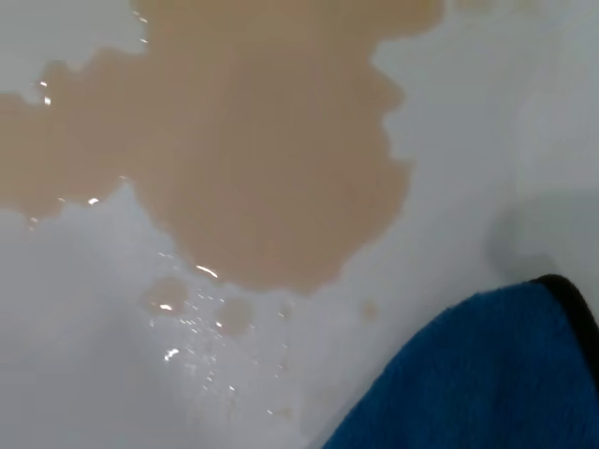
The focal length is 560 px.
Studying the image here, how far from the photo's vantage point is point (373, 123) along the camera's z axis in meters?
0.212

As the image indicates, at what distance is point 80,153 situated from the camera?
213 millimetres

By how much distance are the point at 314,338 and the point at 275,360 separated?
0.053ft

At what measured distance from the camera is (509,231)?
20.8 cm

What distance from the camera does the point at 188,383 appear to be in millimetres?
206

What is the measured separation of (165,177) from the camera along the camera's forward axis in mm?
211

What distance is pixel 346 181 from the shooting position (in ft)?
0.690

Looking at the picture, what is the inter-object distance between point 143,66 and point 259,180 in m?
0.062

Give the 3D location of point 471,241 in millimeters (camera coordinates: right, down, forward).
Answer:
(60, 6, 208)

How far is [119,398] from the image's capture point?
20.6 cm

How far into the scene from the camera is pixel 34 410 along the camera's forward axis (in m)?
0.205

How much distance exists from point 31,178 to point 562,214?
0.196m

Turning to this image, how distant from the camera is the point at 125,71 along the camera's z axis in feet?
0.709

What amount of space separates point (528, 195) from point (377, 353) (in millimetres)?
80

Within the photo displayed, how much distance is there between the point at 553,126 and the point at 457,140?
36mm

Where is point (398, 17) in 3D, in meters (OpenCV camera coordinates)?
(0.035, -0.079, 0.215)

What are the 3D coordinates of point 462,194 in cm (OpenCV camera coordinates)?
(5.8, -1.2, 20.9)

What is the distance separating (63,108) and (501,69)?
16.5cm
